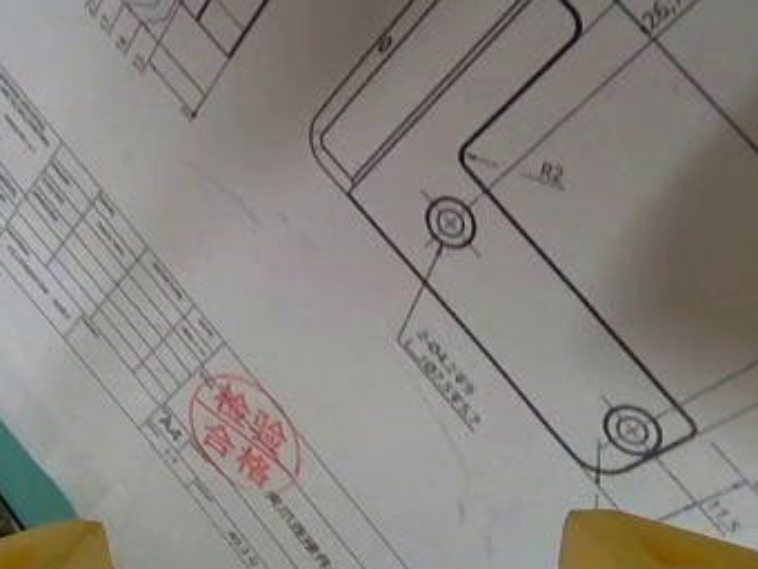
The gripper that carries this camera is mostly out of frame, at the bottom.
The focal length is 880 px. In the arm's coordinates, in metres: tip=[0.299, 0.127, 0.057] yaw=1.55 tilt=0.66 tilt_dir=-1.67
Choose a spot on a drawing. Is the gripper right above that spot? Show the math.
Drawing: at (492, 30)
Where the gripper would land: (512, 384)
Error right in the image ~ -0.006 m
Error up in the image ~ 0.049 m
Image right, in the arm's axes = (cos(yaw), sin(yaw)) = (cos(1.55), sin(1.55)) = (0.021, 1.000)
Image up, in the arm's axes = (-sin(yaw), cos(yaw)) = (-1.000, 0.021)
Move = error right * image right + error up * image up = -0.006 * (0.021, 1.000) + 0.049 * (-1.000, 0.021) = (-0.049, -0.005) m
Target = tip + move = (0.299, 0.127) + (-0.049, -0.005) = (0.250, 0.122) m
Distance to move = sqrt((-0.049)**2 + (-0.005)**2) = 0.049 m
Lined up (within 0.02 m)? 0.049 >= 0.02, so no
